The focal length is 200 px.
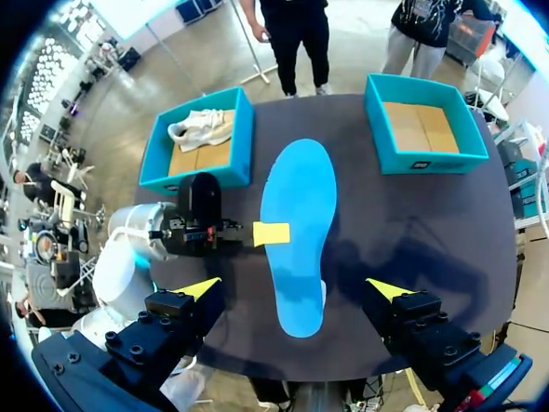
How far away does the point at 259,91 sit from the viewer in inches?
66.79

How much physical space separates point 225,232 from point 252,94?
1871 mm

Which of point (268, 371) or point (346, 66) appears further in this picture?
point (346, 66)

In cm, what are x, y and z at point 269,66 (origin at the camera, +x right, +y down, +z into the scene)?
(-9.8, -155.1, 178.2)

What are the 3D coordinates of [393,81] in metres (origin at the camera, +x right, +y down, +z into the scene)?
(0.370, -0.413, 0.454)

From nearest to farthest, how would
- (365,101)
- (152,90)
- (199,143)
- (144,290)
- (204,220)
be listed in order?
1. (204,220)
2. (144,290)
3. (365,101)
4. (199,143)
5. (152,90)

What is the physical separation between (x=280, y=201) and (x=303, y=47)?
251.1 cm

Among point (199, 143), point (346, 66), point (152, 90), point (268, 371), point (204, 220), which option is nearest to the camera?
point (204, 220)

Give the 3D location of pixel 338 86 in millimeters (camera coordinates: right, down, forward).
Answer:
(582, -1166, 1561)

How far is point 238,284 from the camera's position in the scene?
1.799 feet

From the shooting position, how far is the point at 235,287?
0.548 meters

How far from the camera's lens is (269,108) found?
662 mm

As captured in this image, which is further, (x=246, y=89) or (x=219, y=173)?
(x=246, y=89)

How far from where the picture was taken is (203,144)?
0.672m

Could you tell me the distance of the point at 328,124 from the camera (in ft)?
1.950

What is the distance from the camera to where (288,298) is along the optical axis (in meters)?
0.223

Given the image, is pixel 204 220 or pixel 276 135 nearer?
pixel 204 220

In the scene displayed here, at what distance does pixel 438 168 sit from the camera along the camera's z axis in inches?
17.02

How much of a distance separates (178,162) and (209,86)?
1.777 meters

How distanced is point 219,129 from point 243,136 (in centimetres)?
11.4

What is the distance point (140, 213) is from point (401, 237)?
0.615 metres

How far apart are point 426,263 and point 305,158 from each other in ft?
1.646

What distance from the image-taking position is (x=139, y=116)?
2270 millimetres
